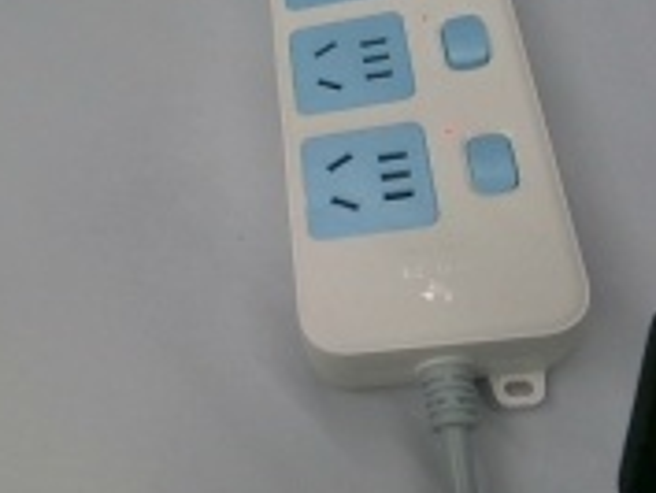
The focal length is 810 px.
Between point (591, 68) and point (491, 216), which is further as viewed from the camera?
point (591, 68)

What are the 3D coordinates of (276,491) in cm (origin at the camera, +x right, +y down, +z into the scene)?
(-1.4, 6.7, 21.9)

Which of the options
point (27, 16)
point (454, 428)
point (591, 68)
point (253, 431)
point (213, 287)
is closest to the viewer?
point (454, 428)

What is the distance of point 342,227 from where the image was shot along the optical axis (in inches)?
8.77

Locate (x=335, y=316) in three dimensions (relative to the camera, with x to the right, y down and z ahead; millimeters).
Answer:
(1, 18, 211)

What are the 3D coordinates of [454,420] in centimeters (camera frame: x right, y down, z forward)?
(2.9, 4.3, 20.6)

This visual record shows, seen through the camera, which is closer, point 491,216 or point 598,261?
point 491,216

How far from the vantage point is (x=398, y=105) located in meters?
0.241

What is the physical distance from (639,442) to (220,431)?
0.495 feet

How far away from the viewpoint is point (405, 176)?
0.229 metres

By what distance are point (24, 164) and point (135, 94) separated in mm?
49

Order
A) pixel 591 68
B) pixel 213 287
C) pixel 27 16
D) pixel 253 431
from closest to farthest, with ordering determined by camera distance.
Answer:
1. pixel 253 431
2. pixel 213 287
3. pixel 591 68
4. pixel 27 16

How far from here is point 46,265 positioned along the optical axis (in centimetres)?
26.0

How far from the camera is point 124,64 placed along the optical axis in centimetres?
29.9

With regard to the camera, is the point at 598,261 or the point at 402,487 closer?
the point at 402,487

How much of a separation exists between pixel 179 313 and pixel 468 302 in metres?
0.088

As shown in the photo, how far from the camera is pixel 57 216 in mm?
269

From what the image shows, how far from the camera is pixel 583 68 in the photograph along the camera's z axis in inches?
10.89

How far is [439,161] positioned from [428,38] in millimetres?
44

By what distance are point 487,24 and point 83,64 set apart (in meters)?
0.147

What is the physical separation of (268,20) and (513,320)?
15.1cm

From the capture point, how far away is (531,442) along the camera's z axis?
0.222m

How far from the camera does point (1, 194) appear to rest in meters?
0.276
